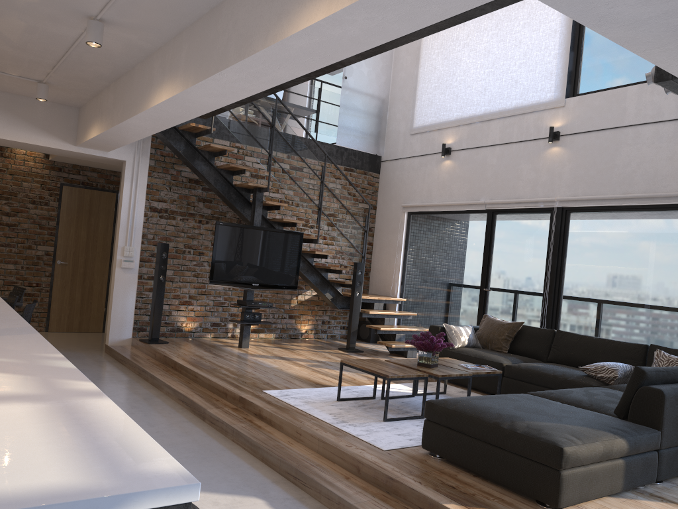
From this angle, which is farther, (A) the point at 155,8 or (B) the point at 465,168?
(B) the point at 465,168

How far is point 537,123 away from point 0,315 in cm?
607

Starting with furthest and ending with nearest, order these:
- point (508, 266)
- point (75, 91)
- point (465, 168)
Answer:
point (465, 168) → point (508, 266) → point (75, 91)

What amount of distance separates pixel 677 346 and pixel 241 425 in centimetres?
420

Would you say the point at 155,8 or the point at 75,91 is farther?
the point at 75,91

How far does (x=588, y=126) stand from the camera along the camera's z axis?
650 cm

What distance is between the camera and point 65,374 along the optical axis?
189 centimetres

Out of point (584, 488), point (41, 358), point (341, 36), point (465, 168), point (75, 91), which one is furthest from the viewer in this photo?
point (465, 168)

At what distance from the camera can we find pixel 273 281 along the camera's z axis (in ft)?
24.1

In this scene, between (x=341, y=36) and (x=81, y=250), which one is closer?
(x=341, y=36)

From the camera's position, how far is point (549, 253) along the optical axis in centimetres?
683

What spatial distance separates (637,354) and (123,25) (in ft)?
16.7

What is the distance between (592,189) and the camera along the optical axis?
21.0ft

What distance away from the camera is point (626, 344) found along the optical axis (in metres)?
5.50

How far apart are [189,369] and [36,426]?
14.8 ft

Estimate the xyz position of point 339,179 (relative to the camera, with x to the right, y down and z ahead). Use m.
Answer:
(0.01, -1.29, 8.98)

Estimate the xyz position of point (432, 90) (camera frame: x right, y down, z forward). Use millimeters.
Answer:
(1368, -2524, 8571)

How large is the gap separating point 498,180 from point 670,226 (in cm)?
219

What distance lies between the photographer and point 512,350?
6431mm

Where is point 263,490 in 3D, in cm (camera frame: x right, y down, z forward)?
(-44, 132, 341)

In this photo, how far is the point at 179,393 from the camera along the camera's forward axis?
514 cm

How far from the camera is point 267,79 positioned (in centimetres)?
357

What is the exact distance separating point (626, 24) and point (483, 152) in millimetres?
5824
